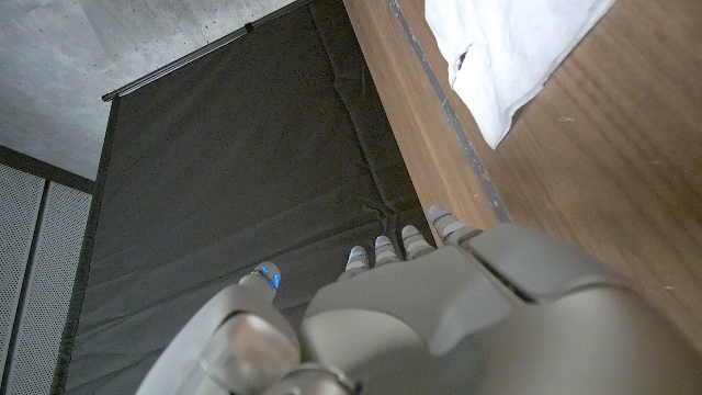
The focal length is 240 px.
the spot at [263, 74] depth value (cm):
75.3
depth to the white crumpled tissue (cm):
13.6
